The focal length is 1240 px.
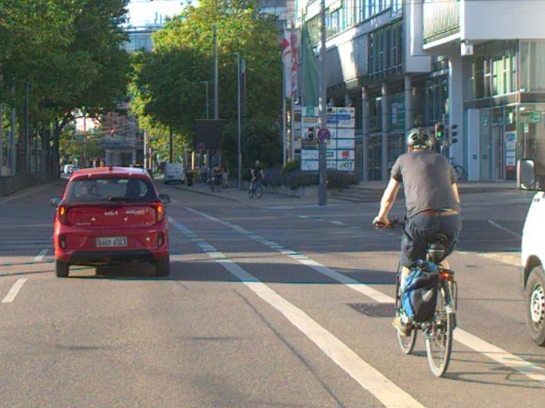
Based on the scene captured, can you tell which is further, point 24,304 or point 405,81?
point 405,81

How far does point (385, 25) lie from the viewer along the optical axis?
77.1m

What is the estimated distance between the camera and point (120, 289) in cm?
1444

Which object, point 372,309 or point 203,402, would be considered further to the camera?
point 372,309

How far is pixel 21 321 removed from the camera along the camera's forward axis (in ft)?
37.8

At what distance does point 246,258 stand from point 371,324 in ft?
26.7

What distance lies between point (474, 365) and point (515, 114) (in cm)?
5129

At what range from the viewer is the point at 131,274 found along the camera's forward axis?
16589 millimetres

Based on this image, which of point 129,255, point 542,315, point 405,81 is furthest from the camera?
point 405,81

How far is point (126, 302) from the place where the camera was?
13065 mm

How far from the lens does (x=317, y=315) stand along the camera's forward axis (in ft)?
39.9

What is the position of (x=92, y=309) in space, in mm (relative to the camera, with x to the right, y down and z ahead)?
(-1835, 1021, 12642)

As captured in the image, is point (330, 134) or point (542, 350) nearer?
point (542, 350)

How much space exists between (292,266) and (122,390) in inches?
396

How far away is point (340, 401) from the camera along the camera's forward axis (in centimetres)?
794

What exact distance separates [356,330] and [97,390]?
3744 mm

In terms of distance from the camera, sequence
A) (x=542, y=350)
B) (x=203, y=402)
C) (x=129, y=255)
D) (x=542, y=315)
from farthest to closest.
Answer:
1. (x=129, y=255)
2. (x=542, y=315)
3. (x=542, y=350)
4. (x=203, y=402)

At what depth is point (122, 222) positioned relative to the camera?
647 inches

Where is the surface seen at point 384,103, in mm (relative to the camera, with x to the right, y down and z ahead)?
(6977, -6055, 79169)

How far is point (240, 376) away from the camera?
871 cm

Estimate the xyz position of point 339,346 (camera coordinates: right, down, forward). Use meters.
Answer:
(0.54, 1.11, 10.28)

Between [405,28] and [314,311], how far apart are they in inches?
2429

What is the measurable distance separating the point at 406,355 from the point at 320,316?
2.37 metres
